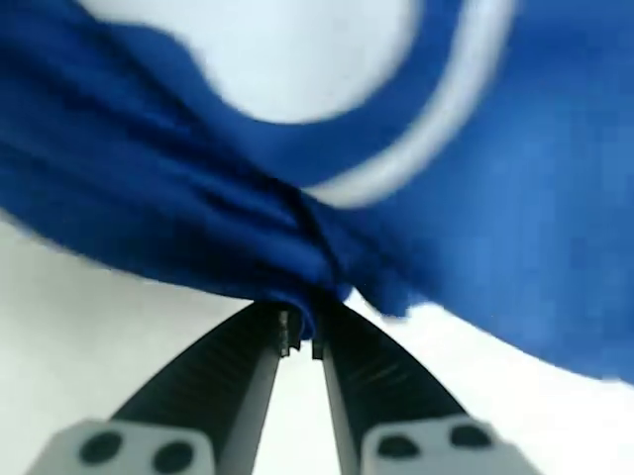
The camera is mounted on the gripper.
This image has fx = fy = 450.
* **foreground pick, point [158, 389] vs point [510, 436]:** point [158, 389]
* **foreground pick, point [495, 406] vs point [246, 177]:** point [246, 177]
* **foreground pick, the blue cloth at [249, 248] vs point [158, 358]:** the blue cloth at [249, 248]
* **measured depth of point [510, 354]:** 14.8 cm
* **point [187, 293] distance to camera:** 14.4 cm
* **direct distance the blue cloth at [249, 248]–point [187, 293]:** 2.8 cm
* **Euclidean distance point [158, 389] to point [246, 177]:** 6.1 cm
* **point [158, 358]–point [510, 436] distance:** 12.7 cm
